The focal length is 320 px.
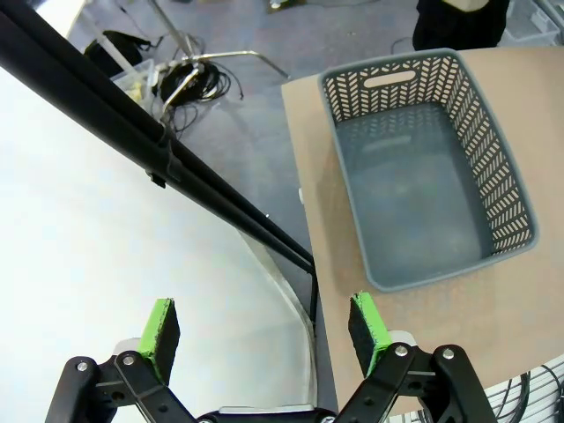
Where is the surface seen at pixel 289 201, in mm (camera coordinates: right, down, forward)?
(35, -59, 1475)

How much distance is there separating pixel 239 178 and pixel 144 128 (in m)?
1.30

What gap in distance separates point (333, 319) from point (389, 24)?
6.114 feet

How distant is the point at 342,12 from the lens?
1738 mm

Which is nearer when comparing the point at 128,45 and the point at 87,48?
the point at 87,48

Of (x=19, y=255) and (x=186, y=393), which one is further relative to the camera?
(x=186, y=393)

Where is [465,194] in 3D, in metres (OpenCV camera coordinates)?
(0.285, -0.031, 0.439)

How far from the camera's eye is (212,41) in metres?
1.93

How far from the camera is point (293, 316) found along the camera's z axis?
122.7 centimetres

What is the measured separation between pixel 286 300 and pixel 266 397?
1.932 ft

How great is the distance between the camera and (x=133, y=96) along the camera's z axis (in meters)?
1.79

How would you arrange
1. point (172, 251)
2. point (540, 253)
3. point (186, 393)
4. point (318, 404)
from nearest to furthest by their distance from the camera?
point (540, 253) < point (186, 393) < point (172, 251) < point (318, 404)

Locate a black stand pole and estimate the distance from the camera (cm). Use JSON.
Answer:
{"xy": [151, 140], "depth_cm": 28.9}

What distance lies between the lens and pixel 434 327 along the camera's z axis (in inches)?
16.04

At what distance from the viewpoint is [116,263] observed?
0.51 metres

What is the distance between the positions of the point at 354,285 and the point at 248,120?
1.38 meters

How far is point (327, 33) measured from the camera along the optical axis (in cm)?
170.7

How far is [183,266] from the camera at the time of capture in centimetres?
73.5
